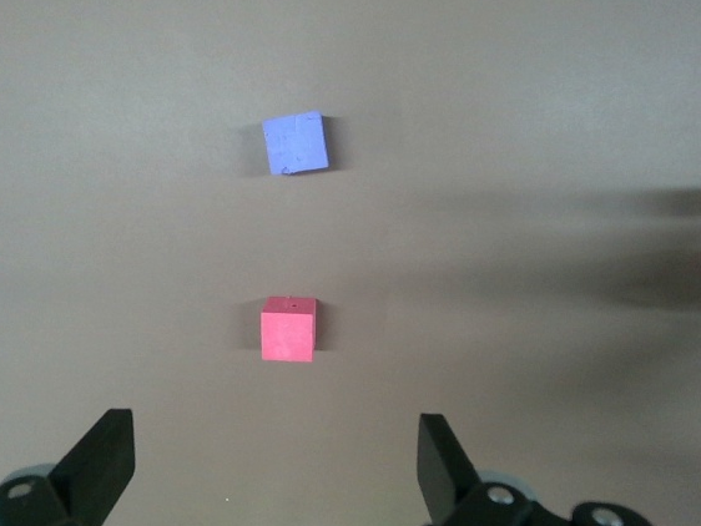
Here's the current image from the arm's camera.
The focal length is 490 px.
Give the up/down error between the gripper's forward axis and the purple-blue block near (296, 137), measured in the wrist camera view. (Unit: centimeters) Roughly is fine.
up: 16cm
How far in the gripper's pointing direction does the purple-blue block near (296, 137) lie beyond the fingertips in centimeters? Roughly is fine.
36cm
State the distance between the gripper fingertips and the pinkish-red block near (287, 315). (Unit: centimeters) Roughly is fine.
39cm
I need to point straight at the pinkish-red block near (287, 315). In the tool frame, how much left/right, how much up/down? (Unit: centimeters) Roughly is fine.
left: 1cm, down: 4cm
